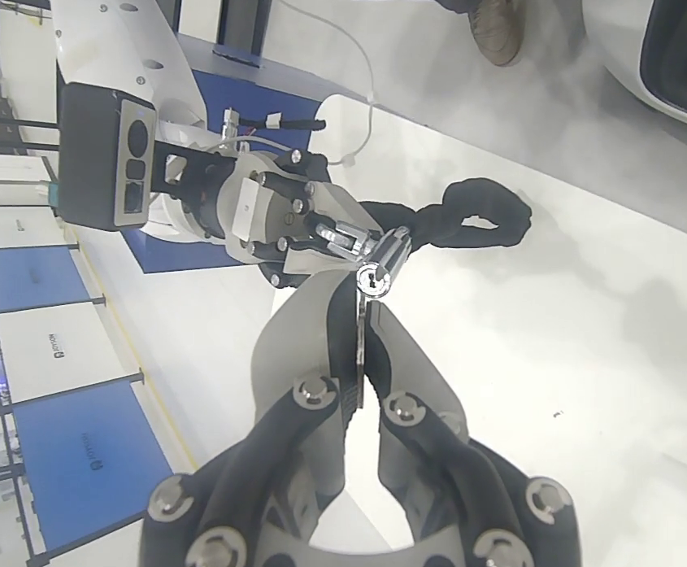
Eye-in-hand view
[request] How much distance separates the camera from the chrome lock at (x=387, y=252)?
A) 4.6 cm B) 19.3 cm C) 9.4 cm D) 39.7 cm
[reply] B
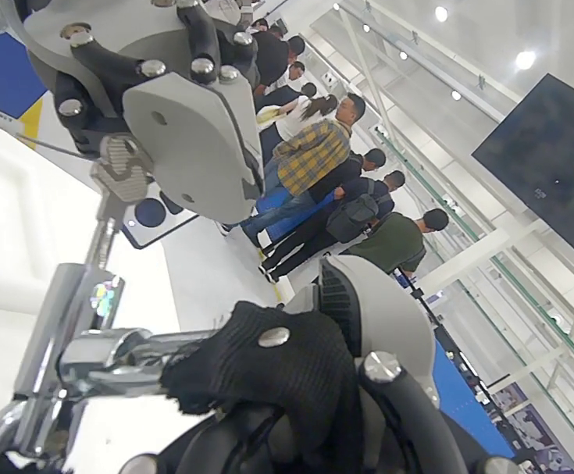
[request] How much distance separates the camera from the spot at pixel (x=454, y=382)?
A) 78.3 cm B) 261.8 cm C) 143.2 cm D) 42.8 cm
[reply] B
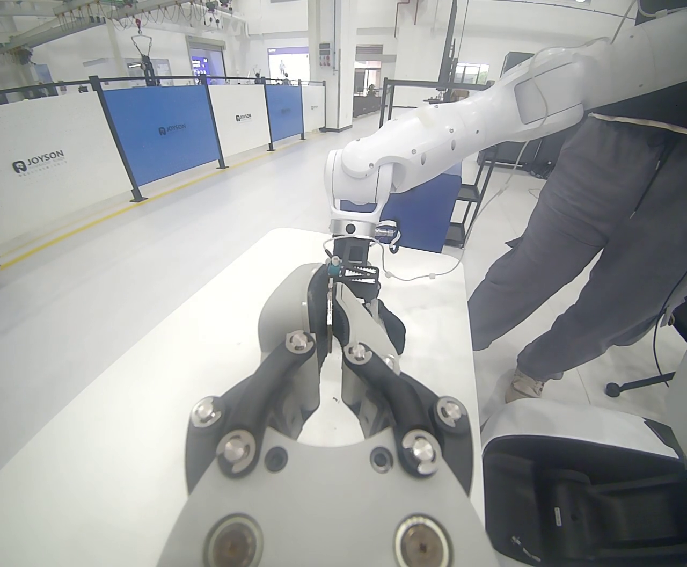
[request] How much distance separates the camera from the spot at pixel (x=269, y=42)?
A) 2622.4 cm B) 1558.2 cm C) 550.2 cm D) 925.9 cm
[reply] C
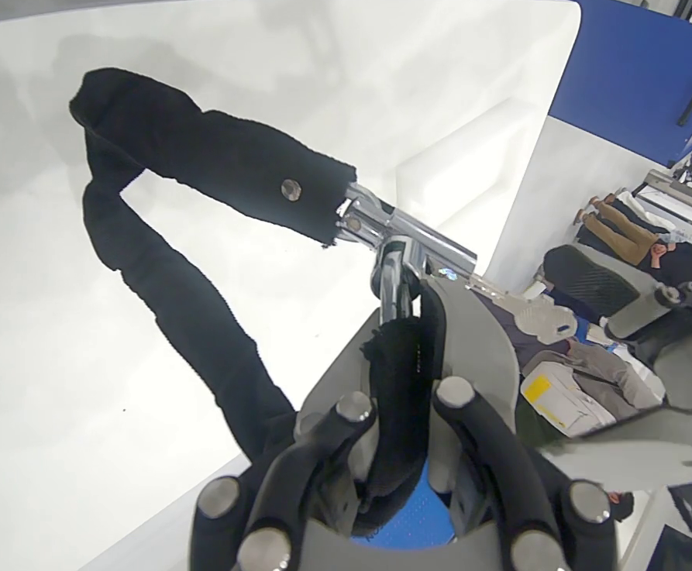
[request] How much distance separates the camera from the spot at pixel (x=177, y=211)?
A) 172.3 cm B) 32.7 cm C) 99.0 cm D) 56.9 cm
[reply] B
